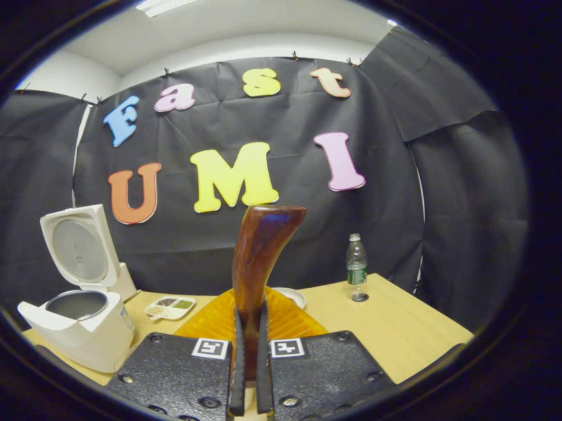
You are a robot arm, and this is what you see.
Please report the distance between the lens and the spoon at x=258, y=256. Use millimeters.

I'd estimate 89 millimeters.

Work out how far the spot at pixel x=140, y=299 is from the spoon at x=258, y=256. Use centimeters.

Best guess: 76.5 centimeters.

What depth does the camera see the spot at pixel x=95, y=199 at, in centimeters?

The depth is 59.7 centimeters.

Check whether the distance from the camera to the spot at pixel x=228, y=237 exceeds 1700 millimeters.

No.

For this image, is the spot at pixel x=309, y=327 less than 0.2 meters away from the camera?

Yes.

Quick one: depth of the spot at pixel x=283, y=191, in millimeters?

It's 755 millimeters away.

